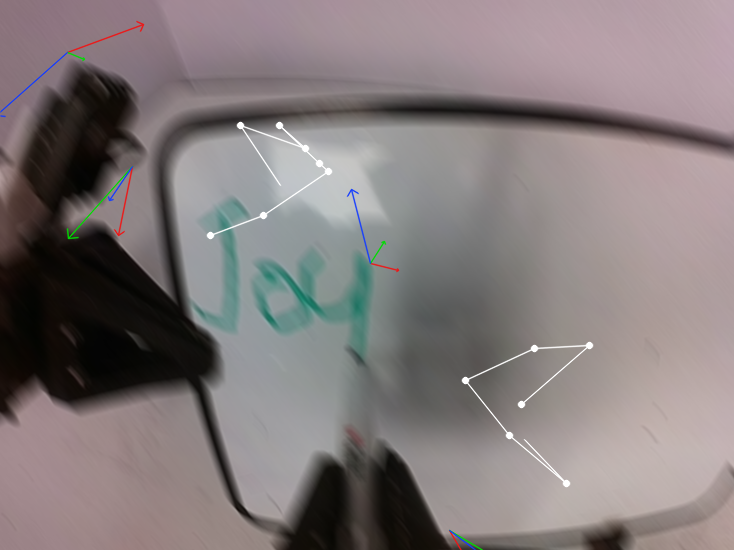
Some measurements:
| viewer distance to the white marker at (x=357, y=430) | 10.1 centimeters. |
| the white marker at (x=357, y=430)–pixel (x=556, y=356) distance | 8.3 centimeters. |
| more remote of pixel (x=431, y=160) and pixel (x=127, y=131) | Pixel (x=127, y=131). |
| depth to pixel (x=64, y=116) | 10.5 centimeters. |
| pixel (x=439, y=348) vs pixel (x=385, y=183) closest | Pixel (x=385, y=183). |
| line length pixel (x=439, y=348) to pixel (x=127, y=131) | 66.4 centimeters. |
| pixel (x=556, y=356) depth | 13.4 centimeters. |
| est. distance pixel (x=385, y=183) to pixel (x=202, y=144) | 6.2 centimeters. |
